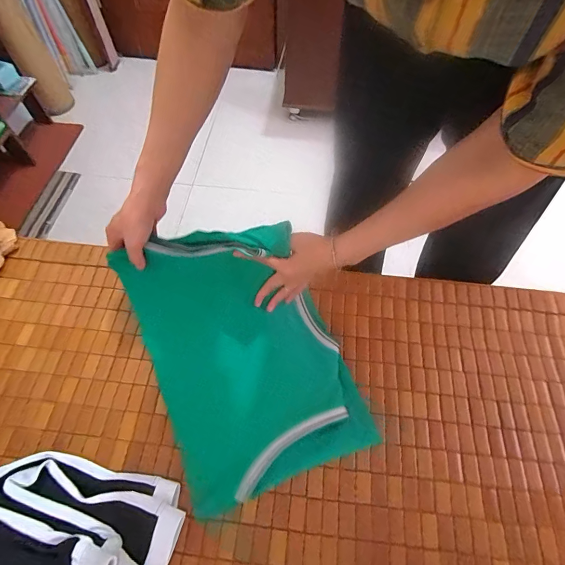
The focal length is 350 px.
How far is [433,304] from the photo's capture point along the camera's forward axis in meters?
0.605

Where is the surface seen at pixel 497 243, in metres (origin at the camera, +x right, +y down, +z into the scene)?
(0.428, -0.077, 0.695)

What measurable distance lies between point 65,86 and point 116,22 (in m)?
0.443

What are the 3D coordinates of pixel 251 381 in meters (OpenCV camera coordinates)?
(-0.047, 0.149, 0.524)

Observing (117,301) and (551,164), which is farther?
(117,301)

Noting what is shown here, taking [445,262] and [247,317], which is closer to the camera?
[247,317]

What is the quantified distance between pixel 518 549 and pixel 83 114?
2119mm

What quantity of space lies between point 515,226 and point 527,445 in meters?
0.395

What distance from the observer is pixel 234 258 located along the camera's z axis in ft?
1.801

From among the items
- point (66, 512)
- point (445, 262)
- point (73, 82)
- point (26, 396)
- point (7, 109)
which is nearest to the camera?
point (66, 512)

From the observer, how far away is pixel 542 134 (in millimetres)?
256

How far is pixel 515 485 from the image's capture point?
0.476 meters

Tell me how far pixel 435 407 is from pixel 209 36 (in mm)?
580

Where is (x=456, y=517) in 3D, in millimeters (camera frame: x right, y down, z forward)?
(227, 307, 457)

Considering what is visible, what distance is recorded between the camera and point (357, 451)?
0.490 meters

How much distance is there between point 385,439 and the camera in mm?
498

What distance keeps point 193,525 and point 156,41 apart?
7.566ft

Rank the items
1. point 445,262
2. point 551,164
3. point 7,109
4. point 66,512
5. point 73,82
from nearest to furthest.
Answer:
point 551,164 < point 66,512 < point 445,262 < point 7,109 < point 73,82

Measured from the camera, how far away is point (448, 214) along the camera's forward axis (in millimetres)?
375

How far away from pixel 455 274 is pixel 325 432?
45.9 cm

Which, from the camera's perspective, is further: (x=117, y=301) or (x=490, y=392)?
(x=117, y=301)

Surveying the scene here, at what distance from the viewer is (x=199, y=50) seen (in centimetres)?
40.8

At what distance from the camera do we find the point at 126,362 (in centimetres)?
54.8
